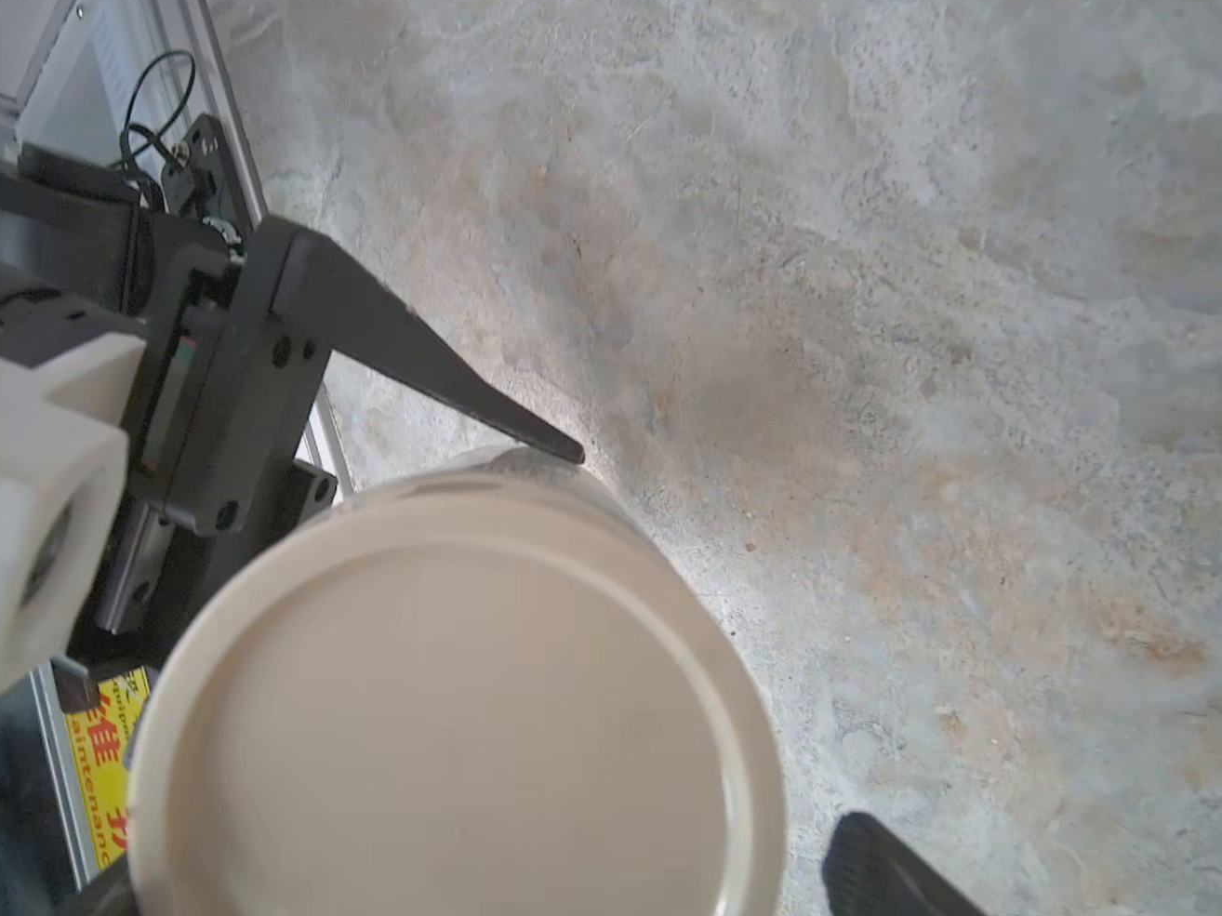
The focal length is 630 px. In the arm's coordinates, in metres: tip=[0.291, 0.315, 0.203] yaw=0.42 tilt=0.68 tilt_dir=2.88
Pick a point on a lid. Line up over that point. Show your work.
Lid: pixel (405, 833)
Spot straight below the gripper: (523, 838)
Offset right in the image: about -0.003 m
Offset up in the image: about 0.011 m
Image right, in the arm's axes = (cos(yaw), sin(yaw)) = (cos(0.42), sin(0.42)) = (0.913, 0.408)
Image up, in the arm's axes = (-sin(yaw), cos(yaw)) = (-0.408, 0.913)
Move = offset right * image right + offset up * image up = -0.003 * (0.913, 0.408) + 0.011 * (-0.408, 0.913) = (-0.007, 0.009) m
Goal = tip + move = (0.291, 0.315) + (-0.007, 0.009) = (0.284, 0.324) m
Length of the move = sqrt((-0.007)^2 + 0.009^2) = 0.011 m
Lined up to begin with (within 0.02 m)? 0.011 < 0.02, so yes
